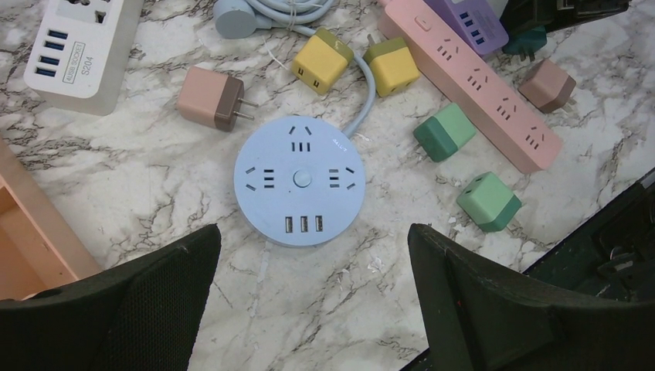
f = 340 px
From the camera's view, which way should the teal plug at x=524, y=44 not be slid if it is meant to get closer to the round blue socket hub at x=299, y=168 sideways: left or right?
Answer: right
If the teal plug at x=524, y=44 slides left in the image, does the sideways gap between it and the round blue socket hub at x=299, y=168 get smaller?
Answer: yes
When handing tools across in bottom-to-top image order, which of the round blue socket hub at x=299, y=168 or the teal plug at x=524, y=44 passes over last?
Answer: the teal plug
